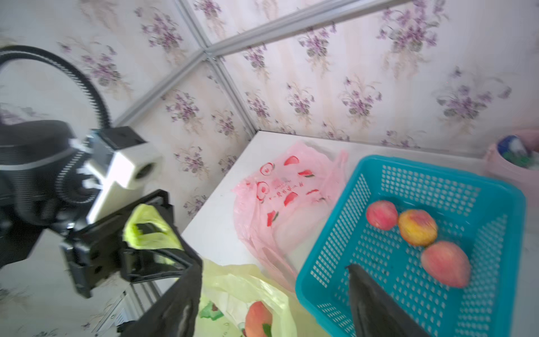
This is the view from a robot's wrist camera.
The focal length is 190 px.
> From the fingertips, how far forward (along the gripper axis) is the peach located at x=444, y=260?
169 mm
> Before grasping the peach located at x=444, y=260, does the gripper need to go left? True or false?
false
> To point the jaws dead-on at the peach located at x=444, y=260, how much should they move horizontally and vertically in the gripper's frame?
right: 303 mm / down: 197 mm
